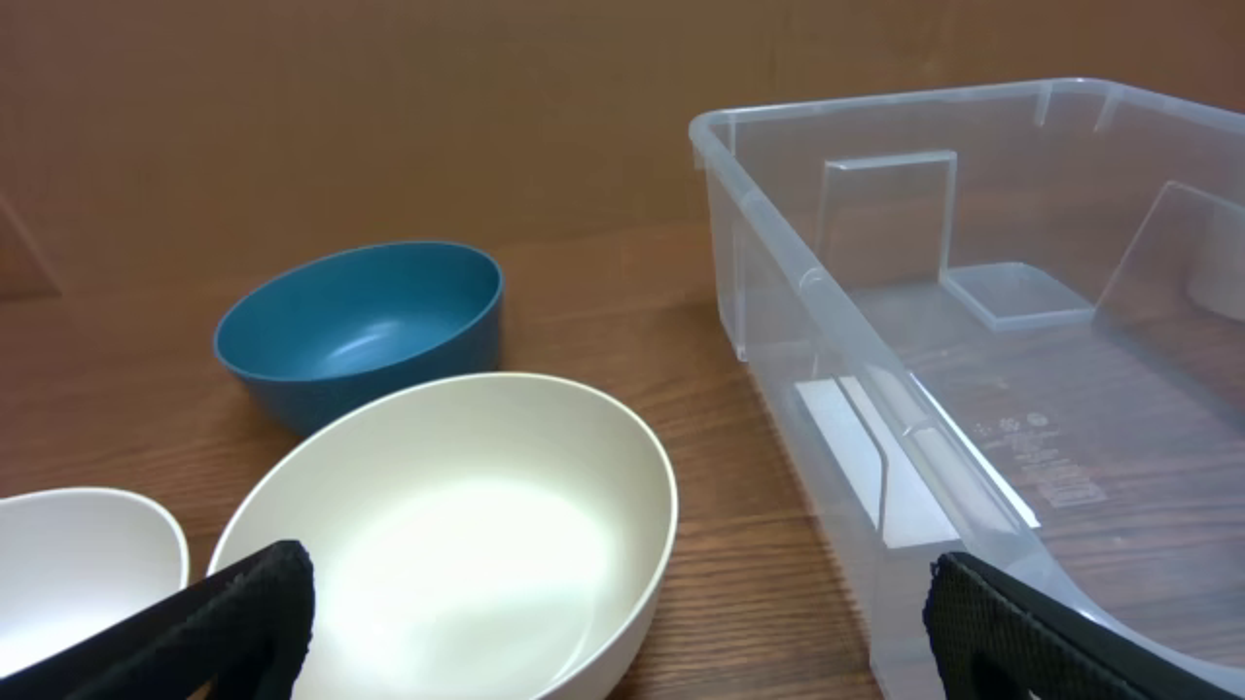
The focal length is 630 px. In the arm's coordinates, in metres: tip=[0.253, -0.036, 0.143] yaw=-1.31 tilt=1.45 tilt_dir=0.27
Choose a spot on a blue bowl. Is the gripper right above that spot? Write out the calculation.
Blue bowl: at (374, 321)
Where the gripper would land: below the picture
Error right in the picture ≈ -0.192 m
Error up in the picture ≈ 0.333 m
Picture right, in the arm's axes = (cos(yaw), sin(yaw)) = (cos(-1.31), sin(-1.31)) = (0.258, -0.966)
Picture up, in the arm's axes = (-sin(yaw), cos(yaw)) = (0.966, 0.258)
Move = error right × picture right + error up × picture up = -0.192 × (0.258, -0.966) + 0.333 × (0.966, 0.258) = (0.272, 0.271) m
Goal = tip + move = (0.253, -0.036) + (0.272, 0.271) = (0.525, 0.235) m
Distance to move = √(0.272² + 0.271²) = 0.384 m
Lined up (within 0.02 m)? 0.384 ≥ 0.02, so no
